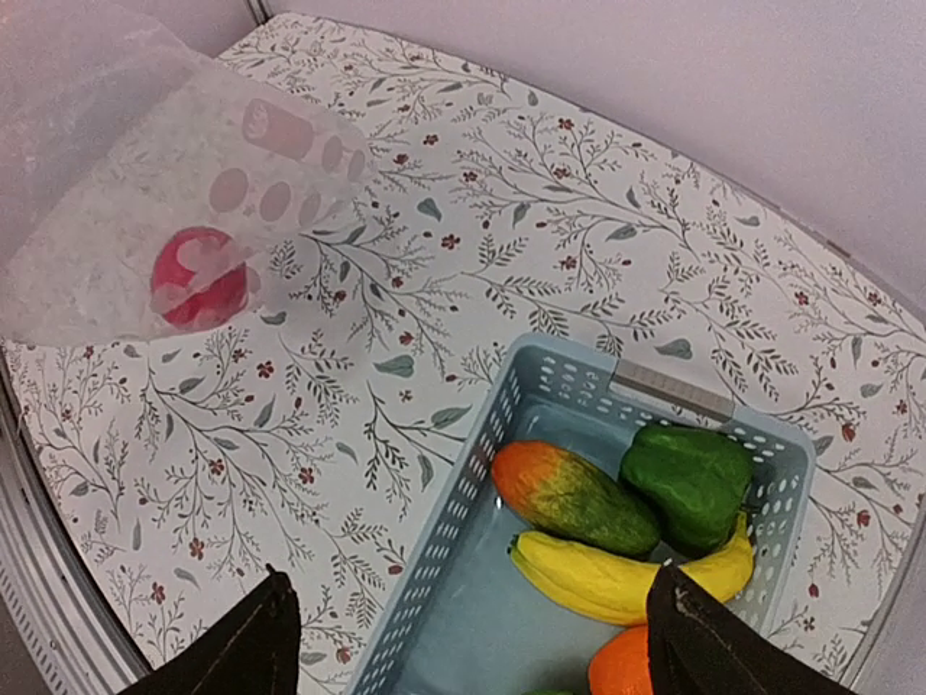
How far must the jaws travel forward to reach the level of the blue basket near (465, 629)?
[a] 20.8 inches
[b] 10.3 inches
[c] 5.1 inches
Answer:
c
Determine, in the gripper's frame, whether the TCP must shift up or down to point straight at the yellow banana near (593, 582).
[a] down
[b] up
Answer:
a
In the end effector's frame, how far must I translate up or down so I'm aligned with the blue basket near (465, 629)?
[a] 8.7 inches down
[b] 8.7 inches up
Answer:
a
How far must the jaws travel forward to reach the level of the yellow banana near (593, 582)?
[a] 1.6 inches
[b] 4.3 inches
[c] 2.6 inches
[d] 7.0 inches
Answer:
b
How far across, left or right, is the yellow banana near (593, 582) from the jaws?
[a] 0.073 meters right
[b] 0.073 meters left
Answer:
a
